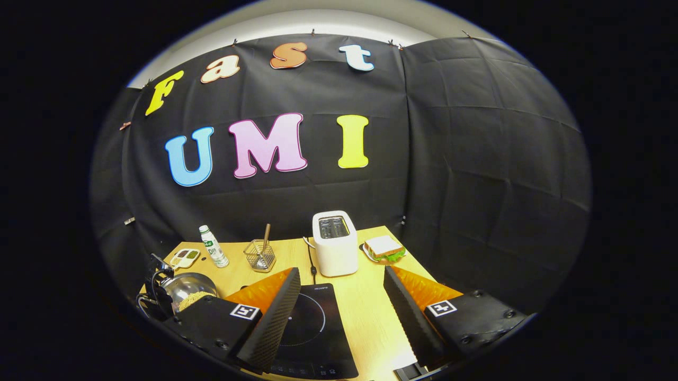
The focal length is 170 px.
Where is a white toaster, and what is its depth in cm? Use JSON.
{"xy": [335, 236], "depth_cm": 47.5}
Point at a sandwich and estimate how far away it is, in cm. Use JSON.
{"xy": [384, 249], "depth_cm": 53.0}
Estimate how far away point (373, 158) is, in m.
0.911
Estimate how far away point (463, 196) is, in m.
0.701
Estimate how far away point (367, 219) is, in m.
0.992
